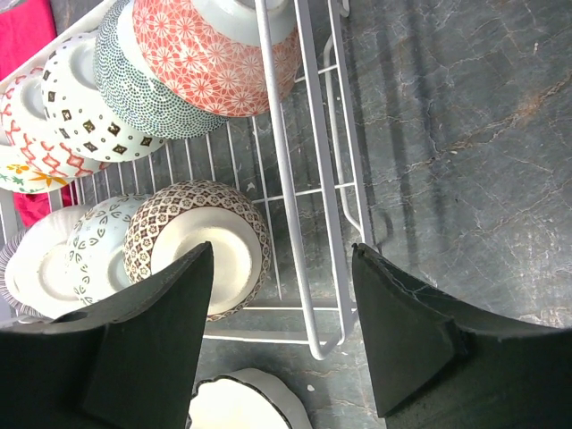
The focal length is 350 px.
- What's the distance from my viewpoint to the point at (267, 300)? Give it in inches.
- 13.7 inches
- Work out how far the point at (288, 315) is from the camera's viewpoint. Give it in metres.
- 0.338 metres
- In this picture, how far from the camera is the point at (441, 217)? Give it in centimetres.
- 26.1 centimetres
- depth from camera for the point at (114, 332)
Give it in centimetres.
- 6.4 centimetres
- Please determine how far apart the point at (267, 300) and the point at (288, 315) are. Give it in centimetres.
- 2.6 centimetres
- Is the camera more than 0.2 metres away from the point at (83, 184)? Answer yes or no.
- yes
